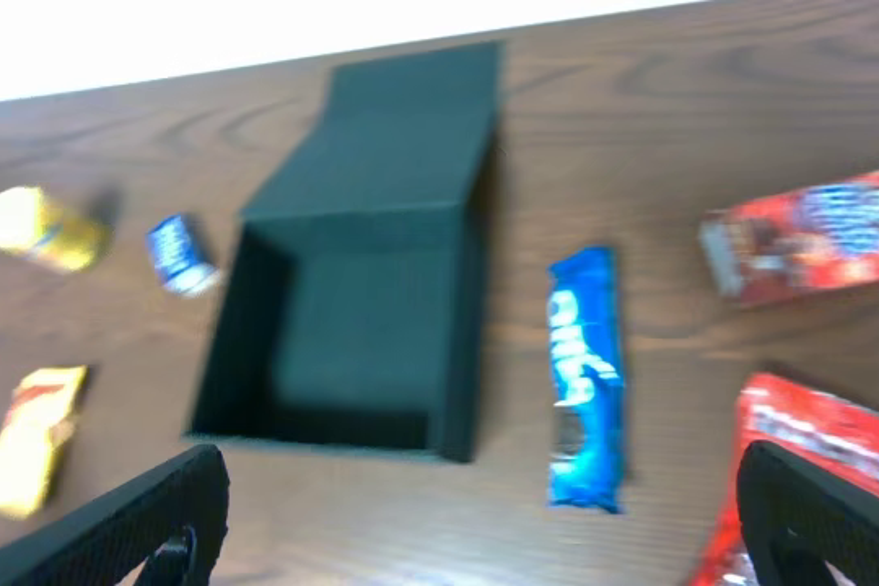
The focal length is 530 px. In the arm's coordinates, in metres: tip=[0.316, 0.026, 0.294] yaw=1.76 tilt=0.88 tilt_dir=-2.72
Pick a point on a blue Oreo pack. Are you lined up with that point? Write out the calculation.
Blue Oreo pack: pixel (586, 469)
Where the gripper would land if lowered vertically: (593, 514)
Offset right in the picture ~ 0.001 m
Offset up in the picture ~ 0.026 m
Picture right, in the arm's axes = (cos(yaw), sin(yaw)) = (cos(1.76), sin(1.76)) = (-0.188, 0.982)
Picture up, in the arm's axes = (-sin(yaw), cos(yaw)) = (-0.982, -0.188)
Move = offset right * picture right + offset up * picture up = 0.001 * (-0.188, 0.982) + 0.026 * (-0.982, -0.188) = (-0.026, -0.004) m
Goal = tip + move = (0.316, 0.026) + (-0.026, -0.004) = (0.290, 0.022) m
Distance to move = sqrt((-0.026)**2 + (-0.004)**2) = 0.026 m
Lined up (within 0.02 m)? 0.026 >= 0.02, so no
